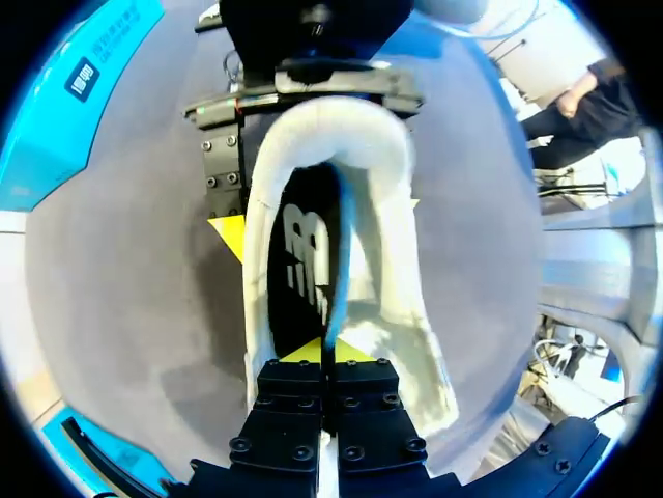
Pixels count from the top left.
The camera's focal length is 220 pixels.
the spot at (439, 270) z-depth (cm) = 19
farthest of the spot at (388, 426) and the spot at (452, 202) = spot at (452, 202)
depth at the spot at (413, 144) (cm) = 18
